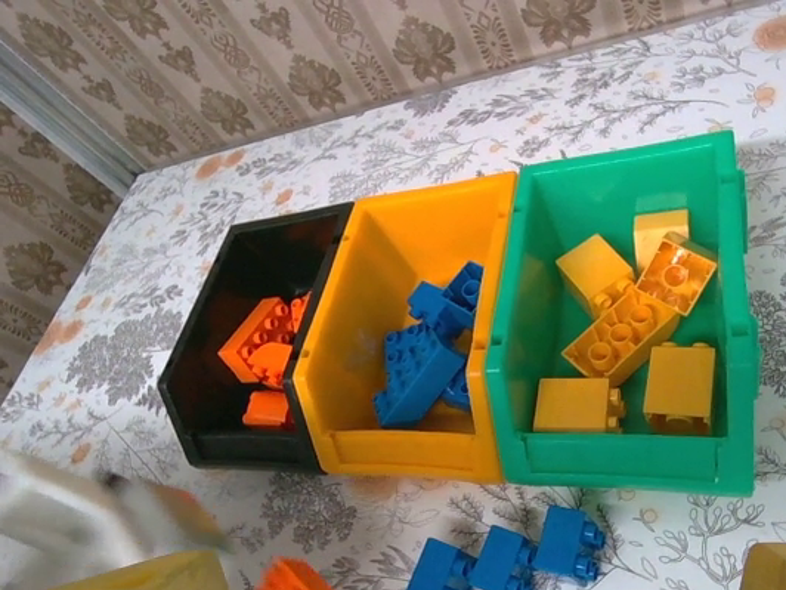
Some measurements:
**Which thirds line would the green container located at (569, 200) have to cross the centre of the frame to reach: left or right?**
left

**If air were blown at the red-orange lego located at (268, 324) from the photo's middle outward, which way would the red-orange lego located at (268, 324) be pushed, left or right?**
left

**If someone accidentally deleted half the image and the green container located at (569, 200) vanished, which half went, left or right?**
right

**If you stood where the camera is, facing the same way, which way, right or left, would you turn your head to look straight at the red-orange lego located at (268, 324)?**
left

